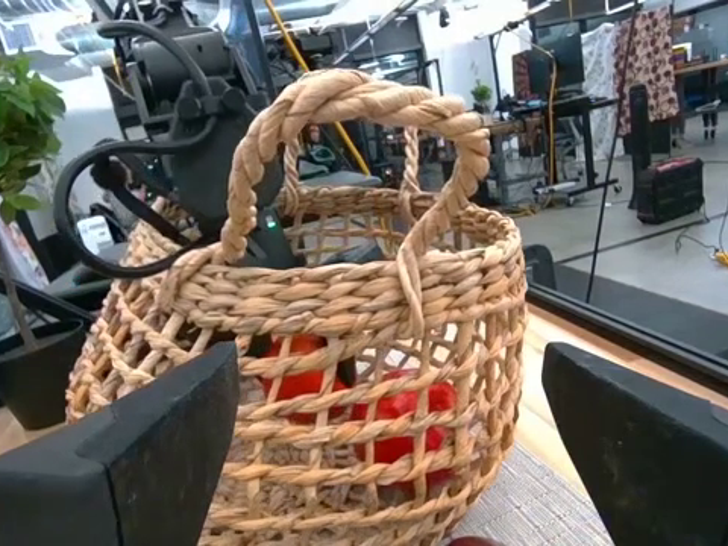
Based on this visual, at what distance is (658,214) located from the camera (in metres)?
3.679

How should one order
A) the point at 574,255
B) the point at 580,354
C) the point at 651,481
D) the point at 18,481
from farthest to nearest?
the point at 574,255 → the point at 580,354 → the point at 651,481 → the point at 18,481

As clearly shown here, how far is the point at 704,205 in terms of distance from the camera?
146.64 inches

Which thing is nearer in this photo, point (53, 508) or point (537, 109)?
point (53, 508)

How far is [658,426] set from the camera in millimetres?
74

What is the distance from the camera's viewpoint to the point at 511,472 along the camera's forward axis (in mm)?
348

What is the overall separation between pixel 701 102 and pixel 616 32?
126.5cm

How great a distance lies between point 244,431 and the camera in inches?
7.30

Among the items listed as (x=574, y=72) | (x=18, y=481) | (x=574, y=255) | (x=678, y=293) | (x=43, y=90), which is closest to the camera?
(x=18, y=481)

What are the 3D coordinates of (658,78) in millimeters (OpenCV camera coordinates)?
(2490, -1645, 4191)

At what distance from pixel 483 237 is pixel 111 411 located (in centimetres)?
27.3

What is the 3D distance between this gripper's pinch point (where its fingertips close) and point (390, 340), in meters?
0.086

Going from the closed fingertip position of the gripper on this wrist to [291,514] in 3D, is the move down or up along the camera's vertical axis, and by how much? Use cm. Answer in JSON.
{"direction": "down", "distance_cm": 7.7}

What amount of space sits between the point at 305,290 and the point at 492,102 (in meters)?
5.326

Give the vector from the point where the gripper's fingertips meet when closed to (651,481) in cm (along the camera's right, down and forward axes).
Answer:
(3.7, 1.3, -3.2)

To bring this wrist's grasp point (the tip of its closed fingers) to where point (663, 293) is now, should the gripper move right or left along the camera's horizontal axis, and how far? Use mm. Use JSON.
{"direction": "right", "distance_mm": 1548}

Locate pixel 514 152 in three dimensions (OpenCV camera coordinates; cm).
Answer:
(151.5, -121.0, 498.5)

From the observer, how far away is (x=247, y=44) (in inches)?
40.71

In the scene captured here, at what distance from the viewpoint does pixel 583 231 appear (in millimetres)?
3895

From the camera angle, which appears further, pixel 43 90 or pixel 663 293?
pixel 663 293

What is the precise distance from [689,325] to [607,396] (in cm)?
256.7

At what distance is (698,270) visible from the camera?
2768 millimetres

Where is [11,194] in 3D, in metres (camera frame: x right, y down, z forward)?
(-0.398, -0.088, 0.543)

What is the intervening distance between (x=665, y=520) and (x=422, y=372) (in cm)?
12.9

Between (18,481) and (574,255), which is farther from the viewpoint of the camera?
(574,255)

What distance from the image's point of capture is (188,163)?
0.259 m

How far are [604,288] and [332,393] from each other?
2.916m
